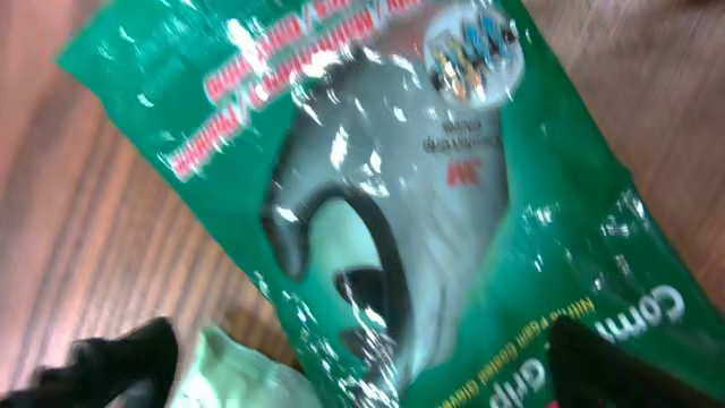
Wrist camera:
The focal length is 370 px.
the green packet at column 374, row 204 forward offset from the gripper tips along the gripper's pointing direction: 0.036 meters
